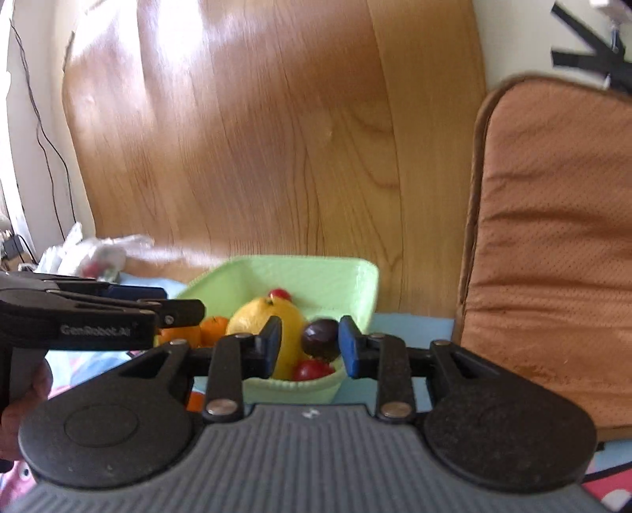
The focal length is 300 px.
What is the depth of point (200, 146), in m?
0.33
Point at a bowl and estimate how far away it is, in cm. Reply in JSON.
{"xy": [356, 284], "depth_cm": 28.5}
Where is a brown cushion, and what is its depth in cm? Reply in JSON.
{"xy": [553, 245], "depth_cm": 20.0}
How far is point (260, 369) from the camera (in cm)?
9.5
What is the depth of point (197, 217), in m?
0.40
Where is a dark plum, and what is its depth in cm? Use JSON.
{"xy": [321, 338], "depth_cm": 16.6}
